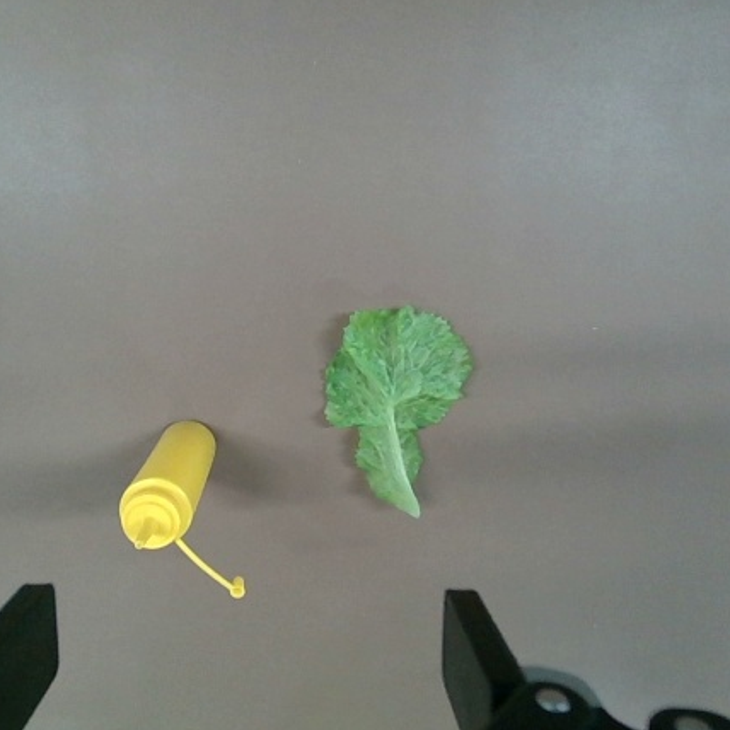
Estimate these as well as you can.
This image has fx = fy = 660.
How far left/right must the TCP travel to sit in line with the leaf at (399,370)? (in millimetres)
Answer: 95 mm to the right
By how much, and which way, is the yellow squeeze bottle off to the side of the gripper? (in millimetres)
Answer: 74 mm to the left
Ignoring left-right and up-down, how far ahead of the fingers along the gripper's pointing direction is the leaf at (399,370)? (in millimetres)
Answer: 371 mm
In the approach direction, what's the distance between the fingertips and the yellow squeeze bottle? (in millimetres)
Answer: 251 mm
